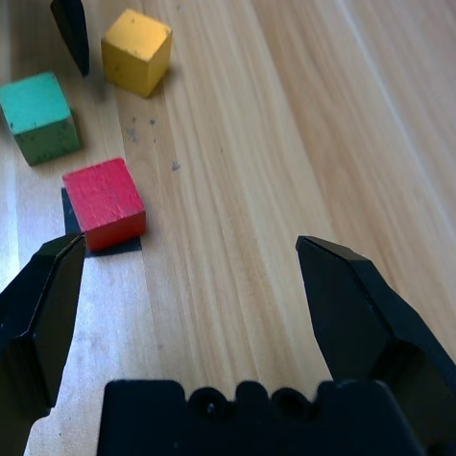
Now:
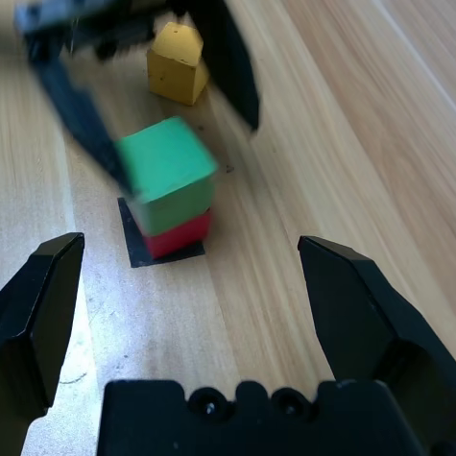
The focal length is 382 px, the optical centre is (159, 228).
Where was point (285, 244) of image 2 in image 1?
[221, 245]
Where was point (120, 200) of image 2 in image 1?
[63, 190]
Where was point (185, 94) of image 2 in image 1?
[140, 86]
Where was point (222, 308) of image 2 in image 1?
[152, 304]
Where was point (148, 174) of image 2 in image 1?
moved
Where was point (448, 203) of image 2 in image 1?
[377, 216]
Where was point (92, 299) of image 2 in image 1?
hidden
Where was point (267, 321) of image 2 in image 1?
[193, 319]
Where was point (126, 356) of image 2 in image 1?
hidden
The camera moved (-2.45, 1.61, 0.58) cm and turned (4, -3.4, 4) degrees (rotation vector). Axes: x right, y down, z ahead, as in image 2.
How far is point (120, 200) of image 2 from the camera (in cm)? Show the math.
Same point in image 1: (63, 190)
Lens distortion: small
Without the rotation = (63, 190) rotated by (-4, 3.4, -4) degrees = (86, 223)
Shift in x = 86 - 120 = -34 px
Pixels from centre = 86 - 159 = -73 px
Depth = (focal length * move right - pixels from centre * move ahead) / shift = (382 * (-2.45) - (-73) * 0.58) / (-34) = (-935.9 - (-42.34)) / (-34) = -893.56 / (-34) = 26.3 cm
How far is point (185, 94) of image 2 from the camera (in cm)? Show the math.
Same point in image 1: (140, 86)
Lens distortion: small
Without the rotation = (140, 86) rotated by (-4, 3.4, -4) degrees = (154, 117)
Shift in x = 154 - 185 = -31 px
Pixels from centre = 154 - 159 = -5 px
Depth = (focal length * move right - pixels from centre * move ahead) / shift = (382 * (-2.45) - (-5) * 0.58) / (-31) = (-935.9 - (-2.9)) / (-31) = -933 / (-31) = 30.1 cm
